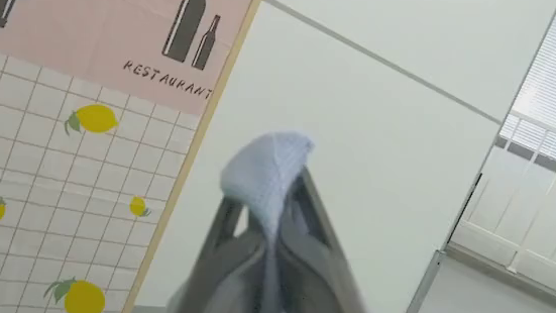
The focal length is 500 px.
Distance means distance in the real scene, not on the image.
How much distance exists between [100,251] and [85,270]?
4.6cm

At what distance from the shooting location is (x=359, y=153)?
1.44 meters

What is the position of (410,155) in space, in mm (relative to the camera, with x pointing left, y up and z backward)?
(-412, 4, -1565)

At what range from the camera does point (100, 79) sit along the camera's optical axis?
0.81 m

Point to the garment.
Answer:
[264,166]

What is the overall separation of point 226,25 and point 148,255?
1.581ft

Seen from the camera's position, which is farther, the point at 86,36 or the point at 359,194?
the point at 359,194

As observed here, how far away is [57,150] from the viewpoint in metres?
0.82

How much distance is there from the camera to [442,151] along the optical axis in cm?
164.6

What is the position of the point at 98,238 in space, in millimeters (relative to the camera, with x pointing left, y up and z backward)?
(341, -155, -919)

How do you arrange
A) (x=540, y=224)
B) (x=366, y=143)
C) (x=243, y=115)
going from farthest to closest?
(x=540, y=224)
(x=366, y=143)
(x=243, y=115)

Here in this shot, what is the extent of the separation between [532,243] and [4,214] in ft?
10.50

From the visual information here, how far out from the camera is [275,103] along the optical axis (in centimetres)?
122.7

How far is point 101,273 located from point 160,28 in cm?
48.7

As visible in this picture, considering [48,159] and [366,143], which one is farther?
[366,143]

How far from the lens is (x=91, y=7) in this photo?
2.496 feet

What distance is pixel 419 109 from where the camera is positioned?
1.52 meters

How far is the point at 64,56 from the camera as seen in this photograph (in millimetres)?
767
